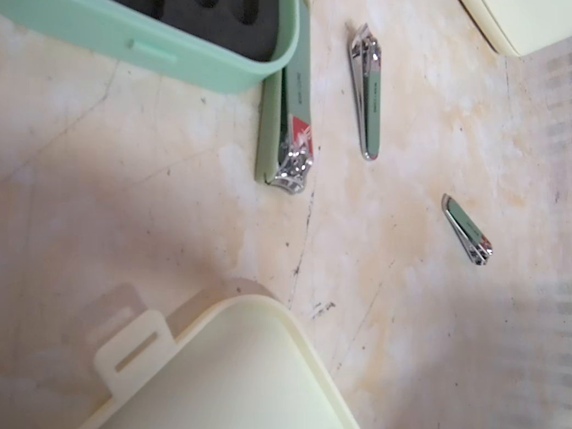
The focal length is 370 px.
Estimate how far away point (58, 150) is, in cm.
9.6
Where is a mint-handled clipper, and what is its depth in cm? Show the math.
Position in the image: (364, 53)
Edges: (365, 24), (365, 158)
Span in pixels = 158 - 24 = 134 px
True span ≈ 6.2 cm
Depth = focal length × true span / span in pixels = 370 × 6.2 / 134 = 17.1 cm
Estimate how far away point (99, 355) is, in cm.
10.0
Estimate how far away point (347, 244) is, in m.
0.169
